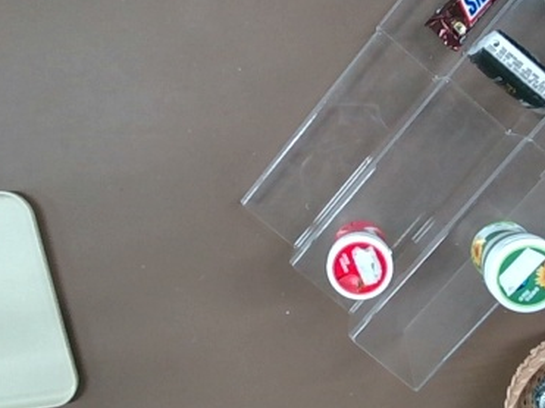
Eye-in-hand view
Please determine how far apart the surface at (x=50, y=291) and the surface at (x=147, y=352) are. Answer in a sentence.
A string stretched from the surface at (x=50, y=291) to the surface at (x=147, y=352) would measure 12.8 centimeters.
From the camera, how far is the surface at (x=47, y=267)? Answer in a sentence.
From where the picture was taken, the surface at (x=47, y=267) is about 69.1 centimeters away.
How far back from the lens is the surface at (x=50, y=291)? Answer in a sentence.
From the viewpoint of this photo, the surface at (x=50, y=291) is 69.5 centimeters away.
